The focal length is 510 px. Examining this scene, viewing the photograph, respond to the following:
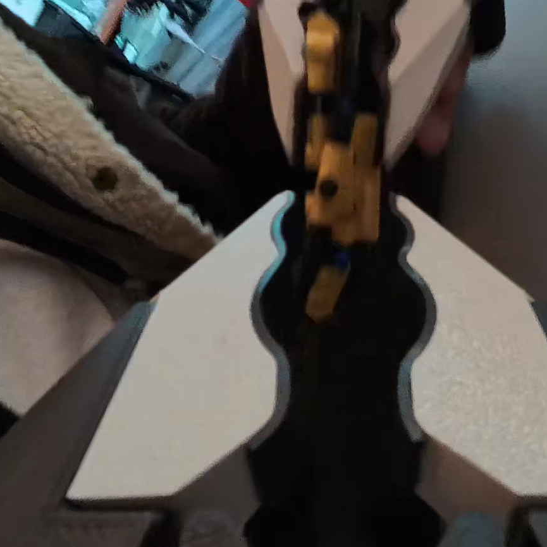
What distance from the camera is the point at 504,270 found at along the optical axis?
0.21m

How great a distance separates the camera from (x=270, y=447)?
72mm

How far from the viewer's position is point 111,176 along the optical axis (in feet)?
1.08

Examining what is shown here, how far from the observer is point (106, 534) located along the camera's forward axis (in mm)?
64

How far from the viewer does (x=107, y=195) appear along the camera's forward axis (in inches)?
12.88

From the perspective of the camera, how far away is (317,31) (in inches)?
5.75

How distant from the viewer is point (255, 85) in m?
0.36

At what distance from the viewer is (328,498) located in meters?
0.22
